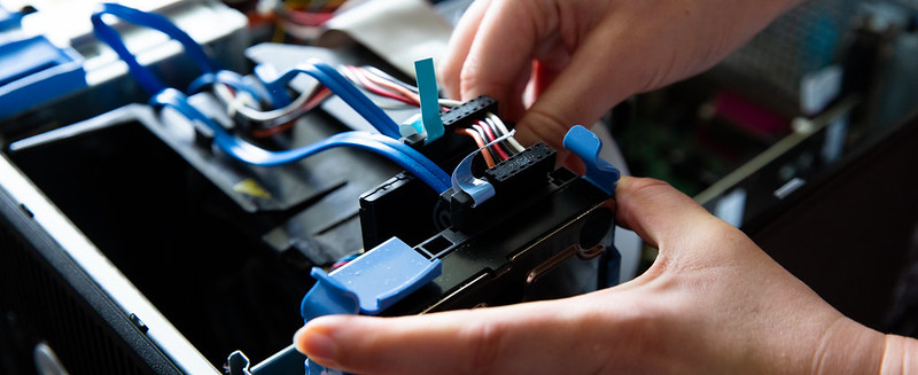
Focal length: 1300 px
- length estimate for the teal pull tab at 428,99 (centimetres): 3
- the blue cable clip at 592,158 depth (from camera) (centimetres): 52
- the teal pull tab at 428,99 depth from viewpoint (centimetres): 53
